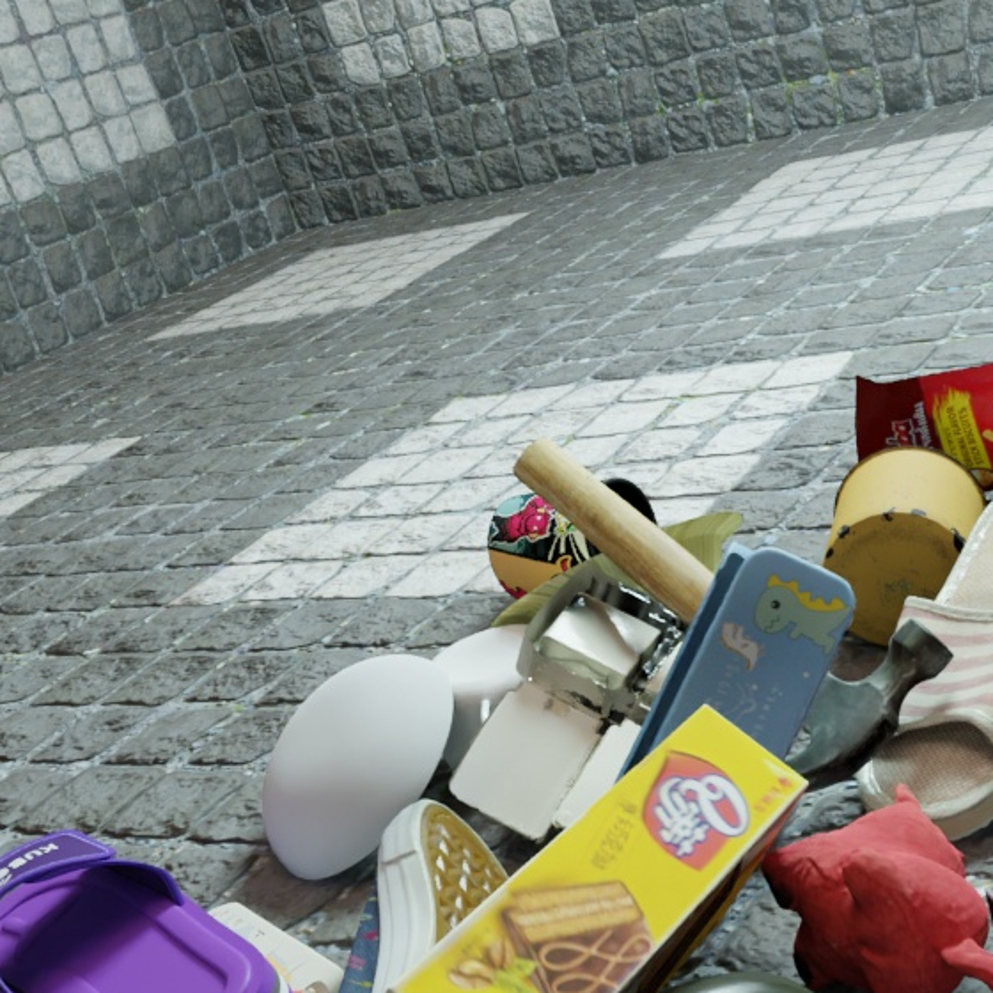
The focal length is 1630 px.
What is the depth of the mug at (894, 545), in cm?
102.9
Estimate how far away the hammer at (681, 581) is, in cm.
93.3
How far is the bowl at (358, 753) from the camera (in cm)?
96.5
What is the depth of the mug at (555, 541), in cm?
121.4
